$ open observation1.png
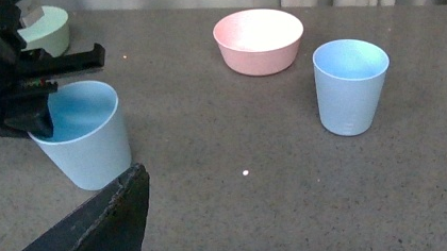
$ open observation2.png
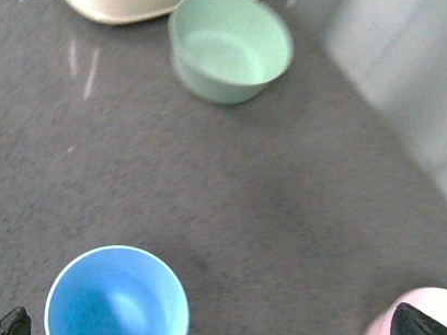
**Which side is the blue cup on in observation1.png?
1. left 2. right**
2

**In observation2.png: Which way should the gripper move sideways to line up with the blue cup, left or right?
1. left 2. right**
1

